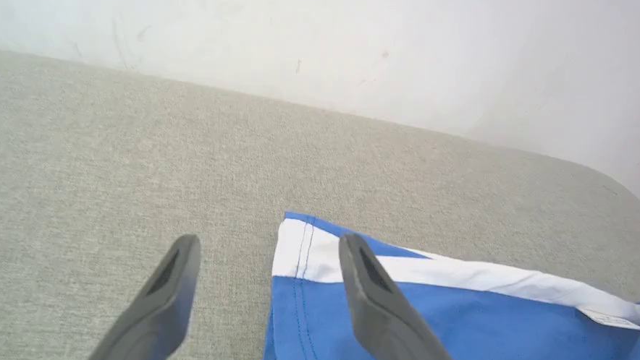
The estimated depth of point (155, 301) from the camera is 2.9in.
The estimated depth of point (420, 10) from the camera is 20.9in.
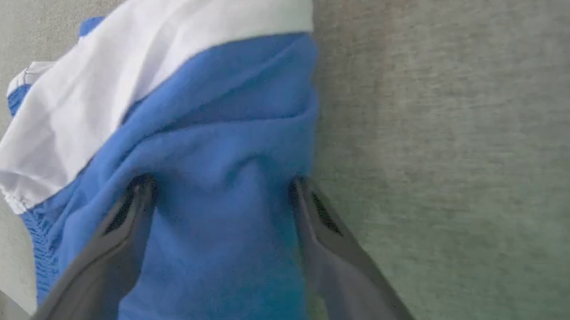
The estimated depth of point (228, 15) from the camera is 3.6in.
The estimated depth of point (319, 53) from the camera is 4.7in.
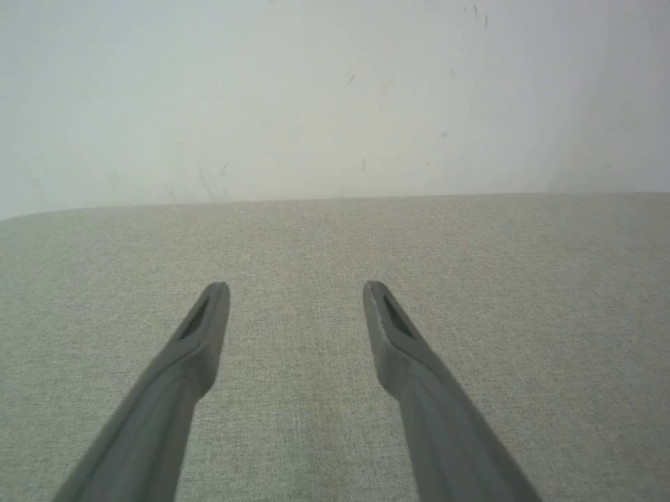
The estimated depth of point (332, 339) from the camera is 9.0in.
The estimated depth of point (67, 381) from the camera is 7.7in.
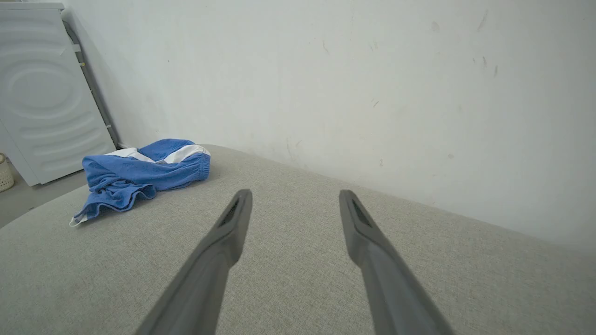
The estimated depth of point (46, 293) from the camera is 9.5in.
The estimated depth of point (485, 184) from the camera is 16.0in.
